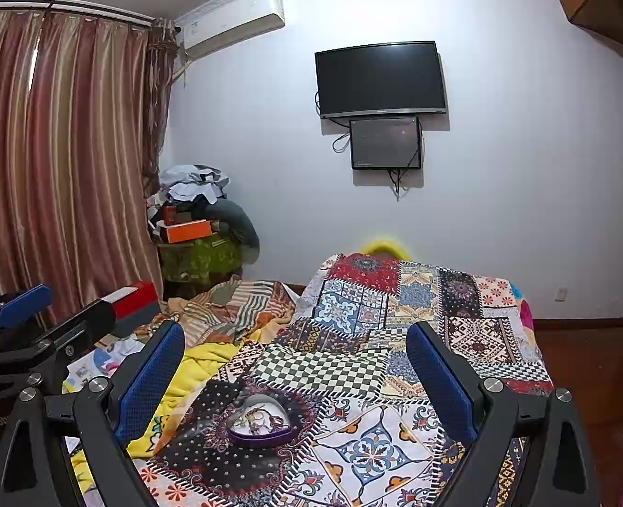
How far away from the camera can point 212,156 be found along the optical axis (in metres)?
1.954

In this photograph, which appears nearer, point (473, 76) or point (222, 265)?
point (473, 76)

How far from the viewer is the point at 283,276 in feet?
6.633

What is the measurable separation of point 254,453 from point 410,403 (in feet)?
0.848

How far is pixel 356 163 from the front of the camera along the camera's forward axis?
1.537m

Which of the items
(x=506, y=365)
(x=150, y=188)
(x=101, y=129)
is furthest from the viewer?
(x=150, y=188)

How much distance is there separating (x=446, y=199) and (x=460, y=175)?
0.163 meters

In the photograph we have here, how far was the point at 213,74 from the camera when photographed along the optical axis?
69.86 inches

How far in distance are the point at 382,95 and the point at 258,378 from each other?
1.488 metres

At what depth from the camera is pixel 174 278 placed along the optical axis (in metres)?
1.785

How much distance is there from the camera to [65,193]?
123.3cm

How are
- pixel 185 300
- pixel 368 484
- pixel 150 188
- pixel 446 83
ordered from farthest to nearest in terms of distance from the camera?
1. pixel 150 188
2. pixel 446 83
3. pixel 185 300
4. pixel 368 484

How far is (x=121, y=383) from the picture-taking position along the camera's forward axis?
7.5 centimetres

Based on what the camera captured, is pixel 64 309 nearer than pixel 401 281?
No

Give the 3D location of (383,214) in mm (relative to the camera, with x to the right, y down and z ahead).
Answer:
(426, -230, 1638)

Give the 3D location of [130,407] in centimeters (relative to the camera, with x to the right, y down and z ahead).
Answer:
(-5.9, 5.1, 7.0)

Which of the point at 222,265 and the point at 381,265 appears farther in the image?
the point at 222,265

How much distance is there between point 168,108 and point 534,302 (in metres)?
3.080

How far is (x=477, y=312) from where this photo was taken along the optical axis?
76.3 centimetres

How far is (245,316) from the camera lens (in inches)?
45.65

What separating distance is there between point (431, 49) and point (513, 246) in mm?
1210

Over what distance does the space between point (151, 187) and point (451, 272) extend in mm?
2115

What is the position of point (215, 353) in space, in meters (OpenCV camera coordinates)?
(-0.236, 0.251, 0.649)
